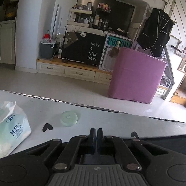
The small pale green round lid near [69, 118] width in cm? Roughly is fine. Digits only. 5
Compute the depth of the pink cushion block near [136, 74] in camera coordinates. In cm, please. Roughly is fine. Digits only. 162
